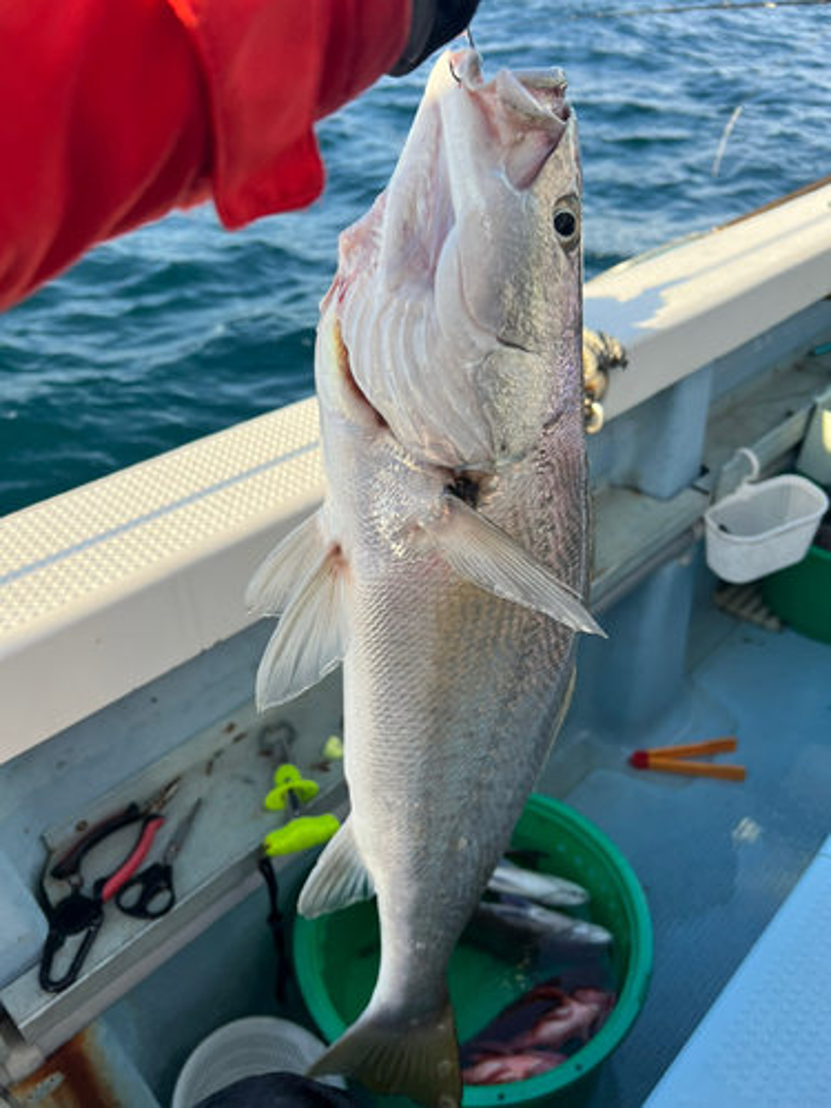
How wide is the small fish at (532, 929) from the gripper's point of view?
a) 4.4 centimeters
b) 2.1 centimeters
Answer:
a
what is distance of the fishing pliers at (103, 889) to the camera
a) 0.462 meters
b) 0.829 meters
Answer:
b
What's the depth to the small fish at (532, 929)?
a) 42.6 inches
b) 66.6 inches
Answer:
a
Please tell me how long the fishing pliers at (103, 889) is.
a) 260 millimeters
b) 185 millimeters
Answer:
b
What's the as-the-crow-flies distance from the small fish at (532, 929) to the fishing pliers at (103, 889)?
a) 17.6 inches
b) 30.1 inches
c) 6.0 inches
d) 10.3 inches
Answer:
a
